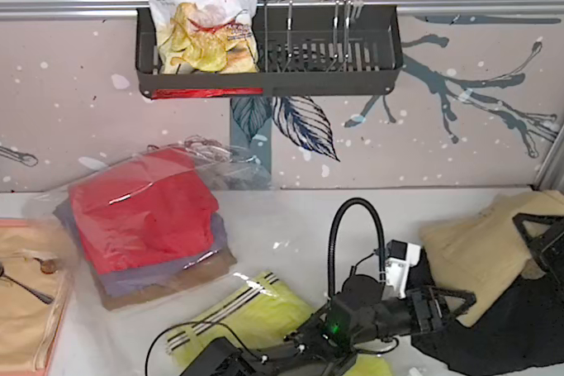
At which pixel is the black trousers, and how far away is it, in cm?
(528, 327), 95.6 cm
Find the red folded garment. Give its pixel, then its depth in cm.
(151, 208), 107.6 cm
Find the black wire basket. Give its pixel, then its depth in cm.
(310, 45), 109.4 cm
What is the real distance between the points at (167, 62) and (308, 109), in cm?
36.3
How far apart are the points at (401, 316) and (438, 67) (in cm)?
48.9
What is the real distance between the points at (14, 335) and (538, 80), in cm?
104.2
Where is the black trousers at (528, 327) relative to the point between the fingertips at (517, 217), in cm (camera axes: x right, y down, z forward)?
4.8, 17.2, 6.4
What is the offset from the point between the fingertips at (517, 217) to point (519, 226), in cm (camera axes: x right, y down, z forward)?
-0.7, 1.3, -2.1
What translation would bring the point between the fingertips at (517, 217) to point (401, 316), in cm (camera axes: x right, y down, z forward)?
-17.1, 14.6, 0.2
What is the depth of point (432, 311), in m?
0.874
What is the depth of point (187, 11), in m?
0.850
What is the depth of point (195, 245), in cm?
103.9
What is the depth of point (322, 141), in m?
1.213
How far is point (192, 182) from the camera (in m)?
1.100
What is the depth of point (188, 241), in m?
1.042
